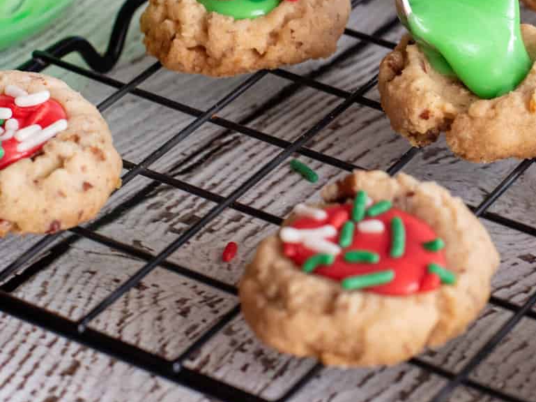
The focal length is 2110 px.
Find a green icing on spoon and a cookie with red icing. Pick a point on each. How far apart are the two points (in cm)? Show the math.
Green icing on spoon: pixel (468, 12), depth ≈ 39.7 cm
Cookie with red icing: pixel (370, 273), depth ≈ 34.5 cm
Gap across the image ≈ 4.6 cm
Depth gap = 39.7 - 34.5 = 5.2 cm
Straight-line distance = sqrt(gap across the image^2 + depth gap^2) = sqrt(4.6^2 + 5.2^2) = 6.9 cm
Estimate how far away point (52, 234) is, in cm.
37.8
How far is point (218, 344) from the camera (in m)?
0.359
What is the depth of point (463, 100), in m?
0.395
